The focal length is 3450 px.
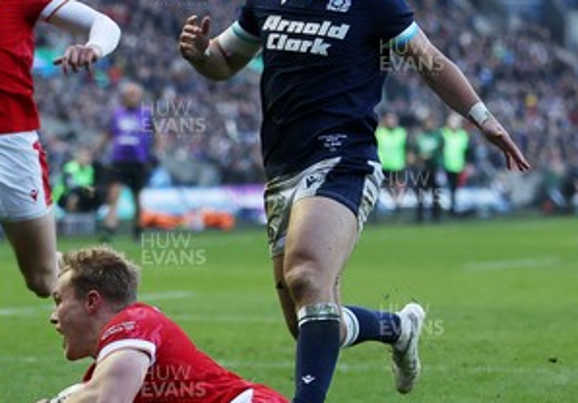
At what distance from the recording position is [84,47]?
15859 millimetres

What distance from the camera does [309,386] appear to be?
517 inches

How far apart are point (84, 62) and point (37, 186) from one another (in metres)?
1.96

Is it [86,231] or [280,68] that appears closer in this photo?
[280,68]

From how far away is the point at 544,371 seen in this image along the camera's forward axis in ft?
68.4

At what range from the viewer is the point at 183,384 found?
11.8 m

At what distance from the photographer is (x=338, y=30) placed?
14736 mm

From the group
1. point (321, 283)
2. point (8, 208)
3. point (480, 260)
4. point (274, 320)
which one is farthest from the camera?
point (480, 260)

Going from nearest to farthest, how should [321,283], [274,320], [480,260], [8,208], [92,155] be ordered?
[321,283]
[8,208]
[274,320]
[480,260]
[92,155]

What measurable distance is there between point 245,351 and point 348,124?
848 cm

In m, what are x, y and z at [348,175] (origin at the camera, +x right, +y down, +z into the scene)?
(0.25, -0.11, 14.56)

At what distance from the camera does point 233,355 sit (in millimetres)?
22602

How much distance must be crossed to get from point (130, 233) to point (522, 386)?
130 feet

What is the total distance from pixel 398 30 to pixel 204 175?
205 feet

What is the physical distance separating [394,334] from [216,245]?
36145 millimetres

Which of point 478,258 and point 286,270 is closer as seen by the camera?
point 286,270

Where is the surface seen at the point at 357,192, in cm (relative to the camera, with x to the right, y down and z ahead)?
(29, -4, 1455)

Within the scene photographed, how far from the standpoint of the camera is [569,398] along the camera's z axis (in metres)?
18.4

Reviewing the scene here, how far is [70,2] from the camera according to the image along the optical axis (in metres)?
17.6

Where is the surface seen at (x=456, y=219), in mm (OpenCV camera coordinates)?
(3576, 393, 73760)

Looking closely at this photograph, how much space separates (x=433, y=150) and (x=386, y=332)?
5062cm

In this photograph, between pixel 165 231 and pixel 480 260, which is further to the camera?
pixel 165 231

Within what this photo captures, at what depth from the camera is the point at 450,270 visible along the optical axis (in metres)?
40.2
